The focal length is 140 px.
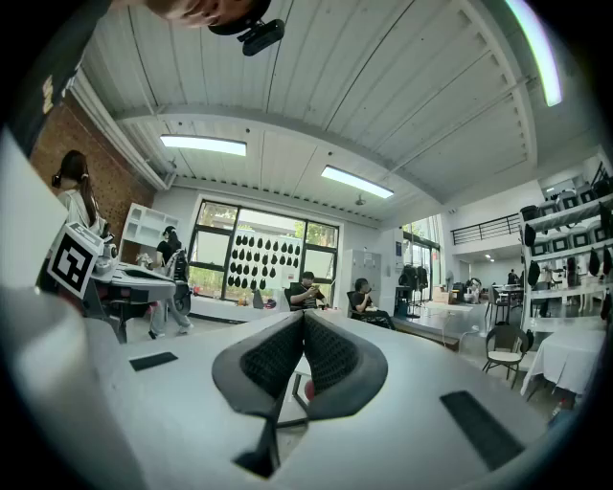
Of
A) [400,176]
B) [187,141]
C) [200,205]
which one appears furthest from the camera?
[200,205]

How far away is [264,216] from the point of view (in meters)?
3.42

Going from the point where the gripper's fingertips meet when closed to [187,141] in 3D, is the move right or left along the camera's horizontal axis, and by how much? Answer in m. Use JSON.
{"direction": "left", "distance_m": 1.448}

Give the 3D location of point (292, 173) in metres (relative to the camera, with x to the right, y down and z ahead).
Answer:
(-0.245, -1.194, 2.399)

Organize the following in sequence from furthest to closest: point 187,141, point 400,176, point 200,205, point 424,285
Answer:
point 424,285 > point 200,205 > point 400,176 > point 187,141

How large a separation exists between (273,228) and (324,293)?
206.9 centimetres

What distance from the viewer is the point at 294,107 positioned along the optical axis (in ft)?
4.03

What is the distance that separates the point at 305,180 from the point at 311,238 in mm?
1577

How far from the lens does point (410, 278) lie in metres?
3.74

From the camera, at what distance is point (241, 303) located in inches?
106.25

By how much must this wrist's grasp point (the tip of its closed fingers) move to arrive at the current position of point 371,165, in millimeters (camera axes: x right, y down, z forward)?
(872, -1074, 1598)

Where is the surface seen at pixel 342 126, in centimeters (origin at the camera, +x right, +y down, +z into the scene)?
(42.0, -134.2, 140.1)

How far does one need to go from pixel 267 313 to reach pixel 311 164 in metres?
2.89

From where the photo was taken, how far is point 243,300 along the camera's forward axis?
273.3cm

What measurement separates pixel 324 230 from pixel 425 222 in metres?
4.50

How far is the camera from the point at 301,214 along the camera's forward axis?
3.45 m

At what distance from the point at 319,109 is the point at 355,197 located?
195.9 cm

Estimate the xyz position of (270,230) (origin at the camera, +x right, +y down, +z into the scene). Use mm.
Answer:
(-865, -267, 3400)

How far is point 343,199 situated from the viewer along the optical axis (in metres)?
3.06

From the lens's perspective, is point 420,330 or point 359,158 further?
point 420,330

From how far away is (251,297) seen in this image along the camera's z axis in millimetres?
2876

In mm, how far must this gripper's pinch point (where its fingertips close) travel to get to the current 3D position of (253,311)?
3080

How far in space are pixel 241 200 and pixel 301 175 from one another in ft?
4.87

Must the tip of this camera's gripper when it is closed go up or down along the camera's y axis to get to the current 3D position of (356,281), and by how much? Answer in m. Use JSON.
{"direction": "down", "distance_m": 0.730}

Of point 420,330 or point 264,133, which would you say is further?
point 420,330

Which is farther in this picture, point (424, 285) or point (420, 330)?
point (424, 285)

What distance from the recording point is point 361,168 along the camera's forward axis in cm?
204.2
